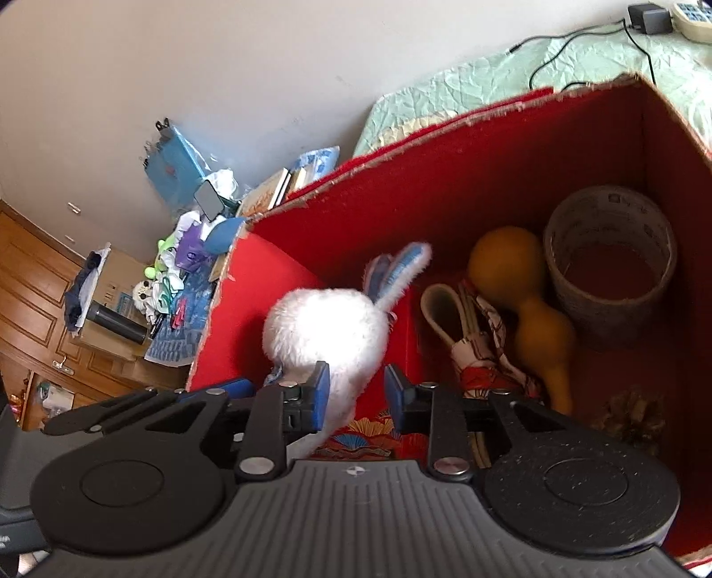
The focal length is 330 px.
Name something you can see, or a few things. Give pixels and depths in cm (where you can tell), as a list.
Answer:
- gourd (520, 302): 18.8 cm
- pine cone (634, 416)

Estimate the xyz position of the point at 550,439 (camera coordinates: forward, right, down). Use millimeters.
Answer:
(59, 42, 33)

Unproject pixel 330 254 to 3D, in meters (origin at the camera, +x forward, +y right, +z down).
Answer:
(0.275, -0.023, -0.028)

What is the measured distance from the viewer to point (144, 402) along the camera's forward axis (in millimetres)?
160

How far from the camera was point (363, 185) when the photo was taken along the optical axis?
7.98 inches

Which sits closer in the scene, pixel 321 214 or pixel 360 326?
pixel 360 326

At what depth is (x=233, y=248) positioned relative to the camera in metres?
0.25

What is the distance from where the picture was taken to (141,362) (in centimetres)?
97.2

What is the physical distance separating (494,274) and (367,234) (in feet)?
0.32

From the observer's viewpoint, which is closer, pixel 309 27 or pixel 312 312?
pixel 312 312

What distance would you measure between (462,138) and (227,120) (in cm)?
68.0

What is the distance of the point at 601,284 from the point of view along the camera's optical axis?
0.17 meters

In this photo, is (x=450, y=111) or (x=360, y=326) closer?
(x=360, y=326)

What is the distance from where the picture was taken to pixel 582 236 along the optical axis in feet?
0.61

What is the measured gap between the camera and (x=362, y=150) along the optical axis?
48.5 centimetres

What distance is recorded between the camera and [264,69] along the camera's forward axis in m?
0.52

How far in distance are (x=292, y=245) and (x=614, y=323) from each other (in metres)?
0.24

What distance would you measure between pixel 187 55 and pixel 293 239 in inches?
22.85
